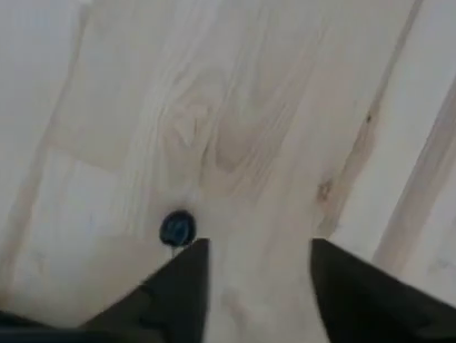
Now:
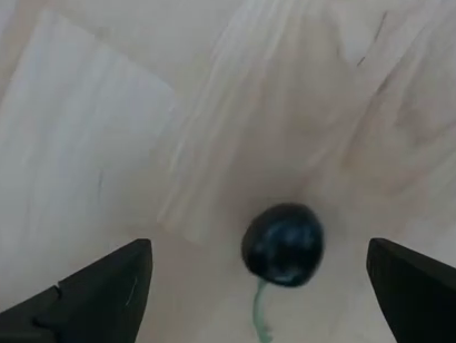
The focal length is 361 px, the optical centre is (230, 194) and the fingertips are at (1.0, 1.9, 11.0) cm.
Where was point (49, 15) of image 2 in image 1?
[51, 152]
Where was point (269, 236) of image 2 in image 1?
[169, 227]
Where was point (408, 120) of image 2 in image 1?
[221, 161]
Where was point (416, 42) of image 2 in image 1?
[213, 129]
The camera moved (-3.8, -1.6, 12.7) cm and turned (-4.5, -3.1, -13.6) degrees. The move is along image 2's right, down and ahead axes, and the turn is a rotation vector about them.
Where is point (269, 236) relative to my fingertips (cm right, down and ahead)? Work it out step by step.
Match in image 1: (169, 227)
Lens distortion: small
Corrected for the turn = (169, 227) rotated by (4.5, 3.1, 13.6) degrees = (186, 186)
Parallax in x = 186 - 269 = -83 px
Pixels from centre = 186 - 230 = -44 px
Depth = (focal length · move right - pixels from centre · move ahead) / parallax = (361 · (-3.8) - (-44) · 12.7) / (-83) = (-1371.8 - (-558.8)) / (-83) = -813 / (-83) = 9.8 cm
Right of the camera = (x - centre x) · depth / focal length = (269 - 230) · 9.8 / 361 = 1.1 cm
Down from the camera = (y - centre y) · depth / focal length = (236 - 194) · 9.8 / 361 = 1.1 cm
Offset = (right, down, depth) - fingertips = (1.1, 1.1, 9.8) - (1.0, 1.9, 11.0) = (0.1, -0.8, -1.2) cm
Is that point where the fingertips would close? maybe
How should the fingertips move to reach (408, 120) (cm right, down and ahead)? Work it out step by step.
Match in image 1: (221, 161)
Lens distortion: small
Corrected for the turn = (221, 161) rotated by (4.5, 3.1, 13.6) degrees = (252, 133)
Parallax in x = 252 - 408 = -156 px
Pixels from centre = 252 - 230 = 22 px
Depth = (focal length · move right - pixels from centre · move ahead) / parallax = (361 · (-3.8) - 22 · 12.7) / (-156) = (-1371.8 - 279.4) / (-156) = -1651.2 / (-156) = 10.6 cm
Right of the camera = (x - centre x) · depth / focal length = (408 - 230) · 10.6 / 361 = 5.2 cm
Down from the camera = (y - centre y) · depth / focal length = (120 - 194) · 10.6 / 361 = -2.2 cm
Offset = (right, down, depth) - fingertips = (5.2, -2.2, 10.6) - (1.0, 1.9, 11.0) = (4.2, -4.1, -0.4) cm
Is that point where the fingertips would close? no
